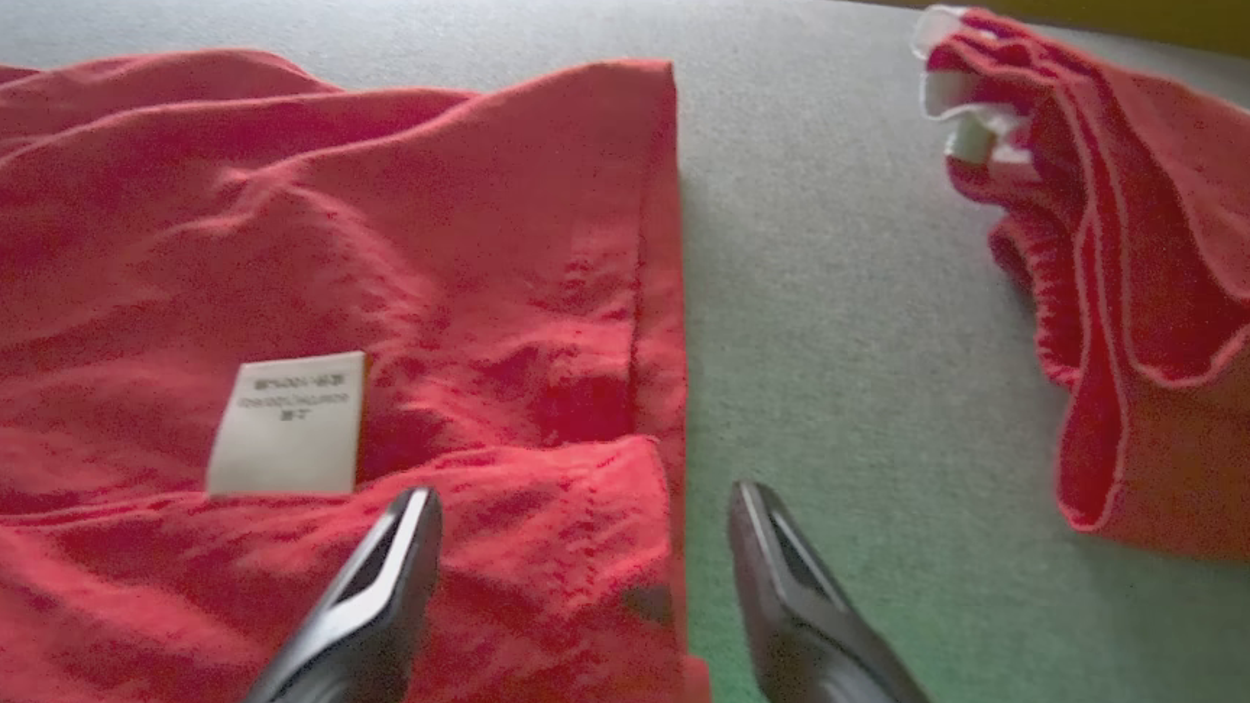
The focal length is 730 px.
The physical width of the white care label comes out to 2.8 cm.
